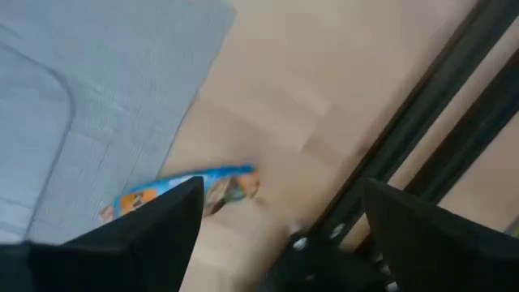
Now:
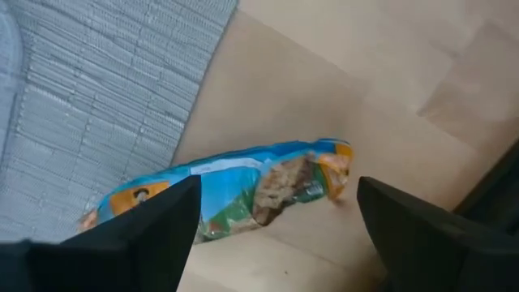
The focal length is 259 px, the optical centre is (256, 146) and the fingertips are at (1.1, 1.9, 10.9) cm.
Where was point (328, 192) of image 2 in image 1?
[246, 195]
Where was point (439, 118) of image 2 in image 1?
[313, 153]
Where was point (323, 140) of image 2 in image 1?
[245, 165]
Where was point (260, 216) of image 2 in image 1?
[209, 208]
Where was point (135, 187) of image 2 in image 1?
[135, 192]
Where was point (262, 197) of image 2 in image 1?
[209, 197]
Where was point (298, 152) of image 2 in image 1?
[230, 172]
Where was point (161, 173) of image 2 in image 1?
[151, 184]
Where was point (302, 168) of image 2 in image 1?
[231, 181]
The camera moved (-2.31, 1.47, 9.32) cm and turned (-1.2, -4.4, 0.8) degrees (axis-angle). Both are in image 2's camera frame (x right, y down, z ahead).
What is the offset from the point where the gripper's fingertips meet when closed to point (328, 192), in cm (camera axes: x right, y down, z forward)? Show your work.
Same point in image 1: (246, 195)
Lens distortion: small
Corrected for the turn = (246, 195) rotated by (1.2, 4.4, -0.8) degrees = (267, 189)
Shift in x = 267 - 328 = -61 px
Pixels from centre = 267 - 256 = 11 px
Depth = (focal length * move right - pixels from centre * move ahead) / shift = (259 * (-2.31) - 11 * 9.32) / (-61) = (-598.29 - 102.52) / (-61) = -700.81 / (-61) = 11.5 cm
Right of the camera = (x - centre x) * depth / focal length = (328 - 256) * 11.5 / 259 = 3.2 cm
Down from the camera = (y - centre y) * depth / focal length = (192 - 146) * 11.5 / 259 = 2.0 cm
From the fingertips = (right, down, depth) - fingertips = (3.2, 2.0, 11.5) - (1.1, 1.9, 10.9) = (2.1, 0.1, 0.6) cm
Would closing now pinch that exact spot? maybe
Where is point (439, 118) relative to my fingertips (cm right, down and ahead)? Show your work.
Same point in image 1: (313, 153)
Lens distortion: small
Corrected for the turn = (313, 153) rotated by (1.2, 4.4, -0.8) degrees = (334, 147)
Shift in x = 334 - 439 = -105 px
Pixels from centre = 334 - 256 = 78 px
Depth = (focal length * move right - pixels from centre * move ahead) / shift = (259 * (-2.31) - 78 * 9.32) / (-105) = (-598.29 - 726.96) / (-105) = -1325.25 / (-105) = 12.6 cm
Right of the camera = (x - centre x) * depth / focal length = (439 - 256) * 12.6 / 259 = 8.9 cm
Down from the camera = (y - centre y) * depth / focal length = (118 - 146) * 12.6 / 259 = -1.4 cm
From the fingertips = (right, down, depth) - fingertips = (8.9, -1.4, 12.6) - (1.1, 1.9, 10.9) = (7.8, -3.3, 1.7) cm
Would closing now pinch that exact spot? no
